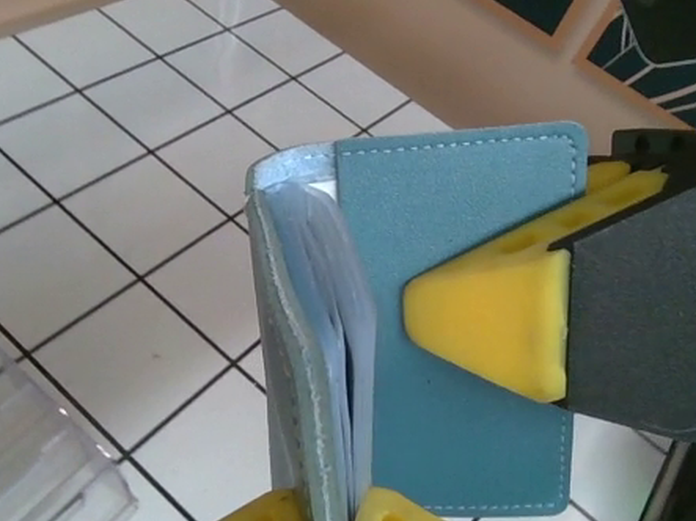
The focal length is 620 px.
The camera sees pixel 162,460 at a depth of 0.39m.
Pixel 511,168 sits 0.14m from the camera.
From the look of it, pixel 73,157 is 0.53m from the camera.
Seen from the camera, pixel 388,328 lies at a depth of 0.15m.
The distance from the camera to pixel 173,331 is 0.45m.
